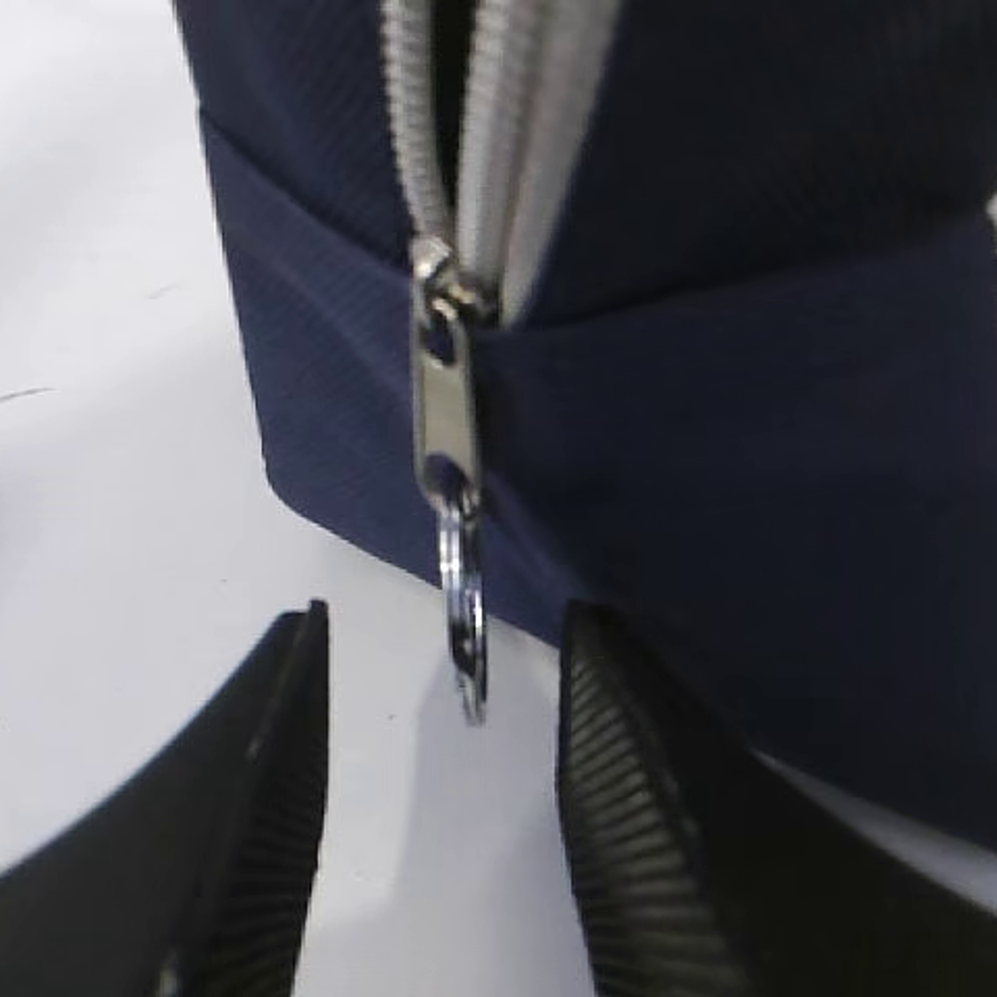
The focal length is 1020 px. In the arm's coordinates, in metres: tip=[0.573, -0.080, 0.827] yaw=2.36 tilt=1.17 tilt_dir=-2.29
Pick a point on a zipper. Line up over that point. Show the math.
Zipper: pixel (505, 82)
Where the gripper would land: (478, 835)
Error right in the picture ≈ 0.015 m
Error up in the picture ≈ 0.011 m
Picture right, in the arm's axes = (cos(yaw), sin(yaw)) = (cos(2.36), sin(2.36)) = (-0.710, 0.704)
Picture up, in the arm's axes = (-sin(yaw), cos(yaw)) = (-0.704, -0.710)
Move = error right × picture right + error up × picture up = 0.015 × (-0.710, 0.704) + 0.011 × (-0.704, -0.710) = (-0.018, 0.003) m
Target = tip + move = (0.573, -0.080) + (-0.018, 0.003) = (0.555, -0.077) m
Distance to move = √((-0.018)² + 0.003²) = 0.018 m
Lined up before moving (within 0.02 m)? 0.018 < 0.02, so yes
